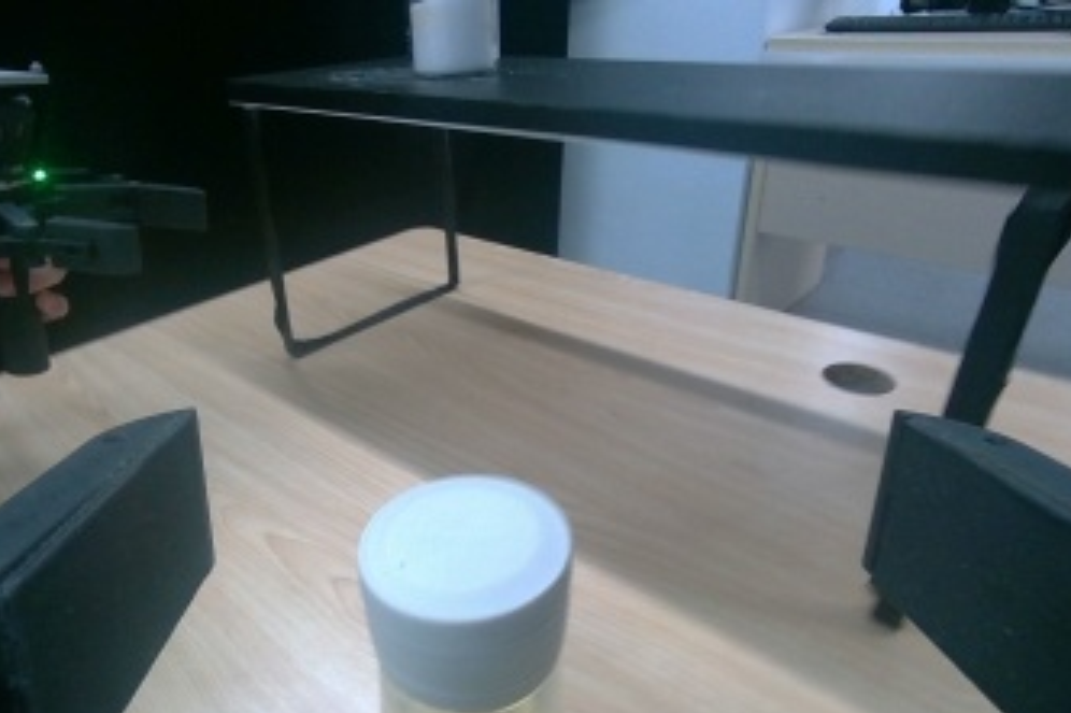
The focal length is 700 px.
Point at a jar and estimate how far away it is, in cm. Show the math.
Pixel: (466, 624)
Opposite edges: (369, 624), (566, 624)
Size in the image = 566 - 369 = 197 px
Actual size ~ 5.5 cm
Depth = focal length * actual size / size in the image = 700 * 5.5 / 197 = 19.5 cm
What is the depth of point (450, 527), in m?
0.21
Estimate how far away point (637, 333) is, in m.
0.71
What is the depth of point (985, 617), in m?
0.08
